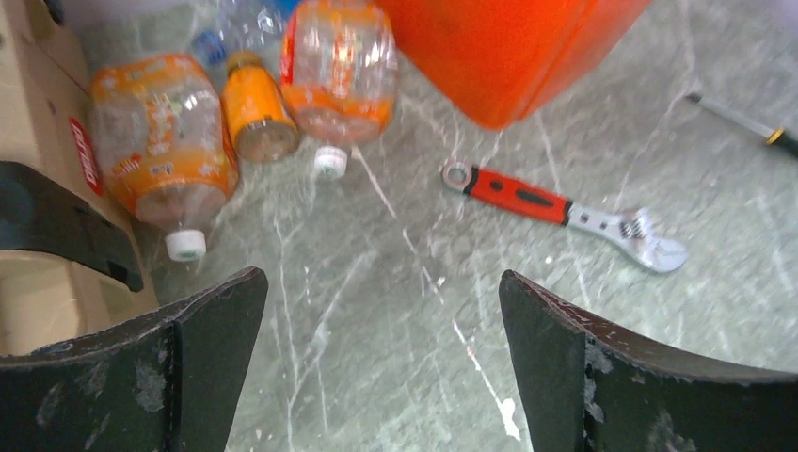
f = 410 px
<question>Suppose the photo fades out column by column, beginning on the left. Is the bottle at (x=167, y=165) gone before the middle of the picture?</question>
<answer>yes</answer>
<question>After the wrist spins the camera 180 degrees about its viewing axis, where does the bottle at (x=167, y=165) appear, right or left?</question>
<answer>right</answer>
